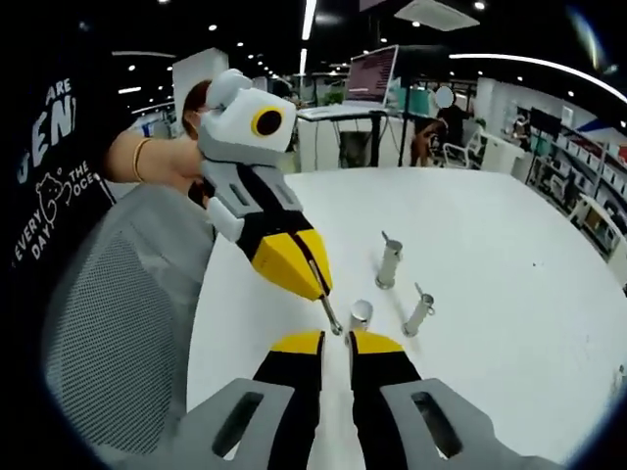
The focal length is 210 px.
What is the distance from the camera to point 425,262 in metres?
0.28

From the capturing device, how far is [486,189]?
1.689 ft

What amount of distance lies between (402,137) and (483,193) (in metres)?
1.41

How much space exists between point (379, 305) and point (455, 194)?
414 mm

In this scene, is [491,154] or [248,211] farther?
[491,154]

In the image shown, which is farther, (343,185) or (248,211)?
(343,185)

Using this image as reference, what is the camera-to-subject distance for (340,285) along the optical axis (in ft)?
0.85

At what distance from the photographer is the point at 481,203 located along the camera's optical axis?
1.435 feet

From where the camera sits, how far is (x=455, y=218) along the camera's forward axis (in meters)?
0.38

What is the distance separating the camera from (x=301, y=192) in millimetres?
465

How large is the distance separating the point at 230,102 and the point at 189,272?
26.1 cm

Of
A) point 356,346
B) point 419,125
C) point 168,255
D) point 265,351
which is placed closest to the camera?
point 356,346

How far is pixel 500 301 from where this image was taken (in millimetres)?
211

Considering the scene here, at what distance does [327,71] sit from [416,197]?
16.417ft

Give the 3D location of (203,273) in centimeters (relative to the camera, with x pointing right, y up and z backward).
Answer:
(-20.0, -5.7, -29.1)

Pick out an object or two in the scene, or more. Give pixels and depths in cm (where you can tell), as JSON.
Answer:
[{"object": "cotter pin", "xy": [330, 311]}, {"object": "bare metal pin", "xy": [361, 316], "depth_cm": 15.4}]

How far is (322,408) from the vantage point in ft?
0.46

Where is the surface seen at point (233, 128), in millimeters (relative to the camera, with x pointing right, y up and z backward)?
(-68, 80, -125)
